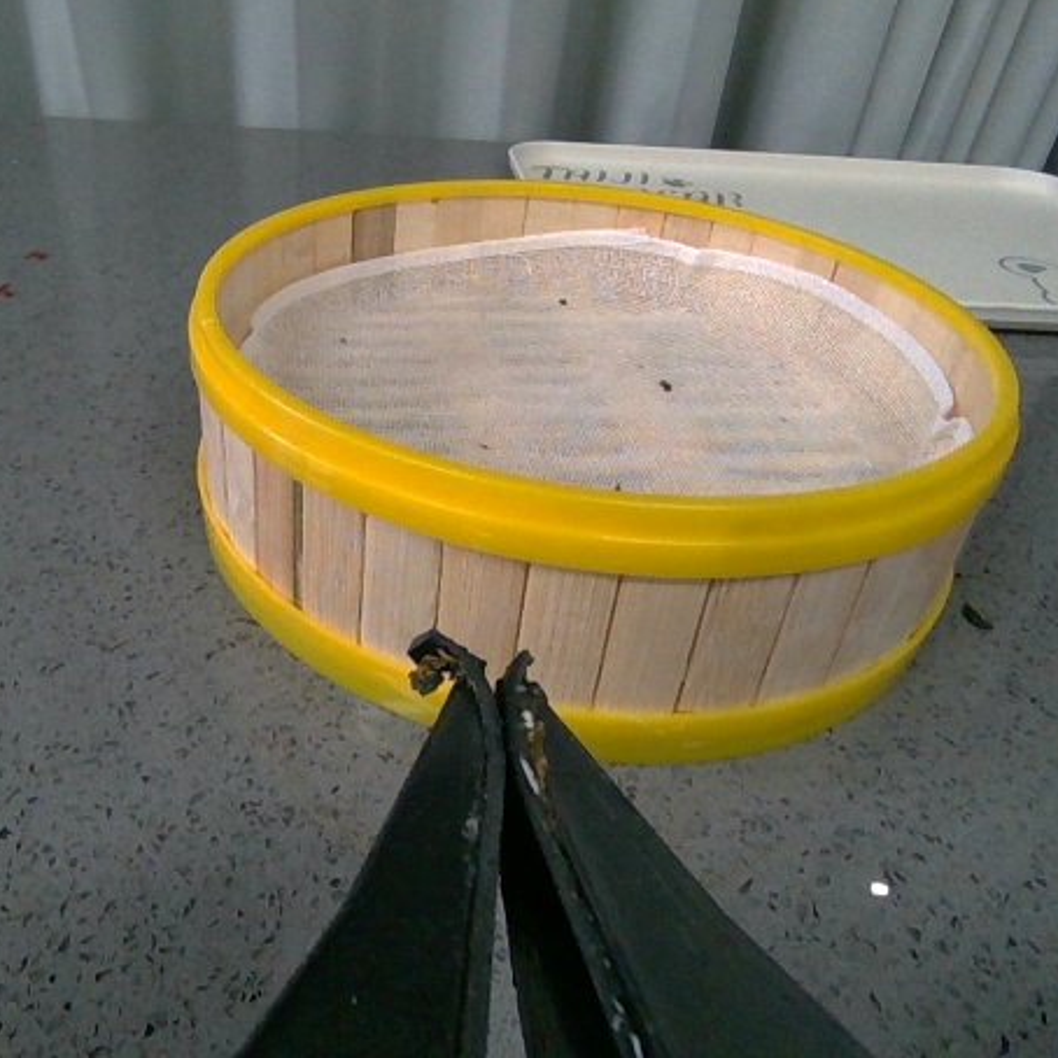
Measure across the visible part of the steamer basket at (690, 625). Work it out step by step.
Real size ~ 17.6 cm
Edges: (199, 383), (958, 548)
Size in pixels = sqrt((958 - 199)**2 + (548 - 383)**2) = 777 px
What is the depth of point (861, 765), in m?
0.210
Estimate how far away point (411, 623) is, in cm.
20.2
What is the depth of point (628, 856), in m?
0.072
